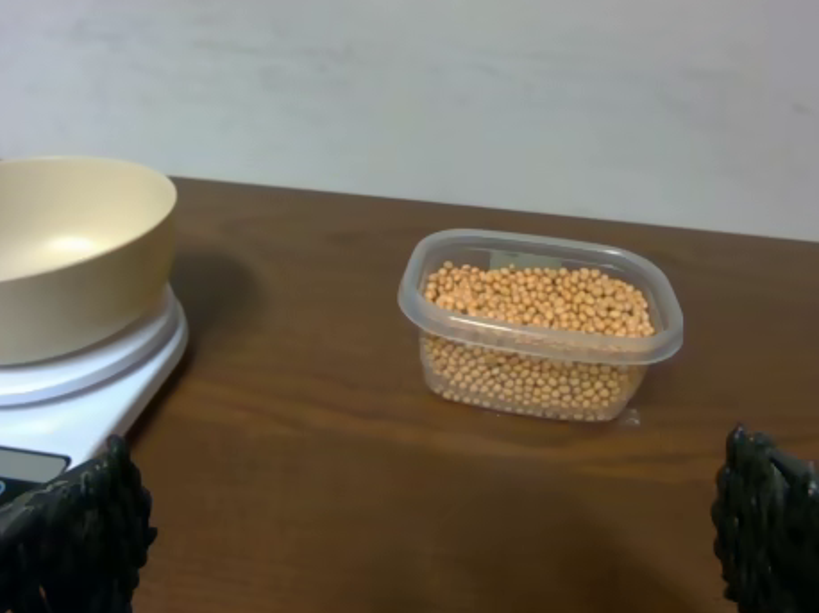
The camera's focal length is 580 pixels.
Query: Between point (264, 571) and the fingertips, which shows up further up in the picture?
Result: the fingertips
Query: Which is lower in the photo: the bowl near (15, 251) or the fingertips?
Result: the fingertips
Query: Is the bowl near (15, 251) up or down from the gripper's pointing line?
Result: down
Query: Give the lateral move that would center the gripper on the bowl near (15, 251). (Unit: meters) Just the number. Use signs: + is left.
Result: 0.271
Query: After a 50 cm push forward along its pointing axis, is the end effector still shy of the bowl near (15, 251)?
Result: no
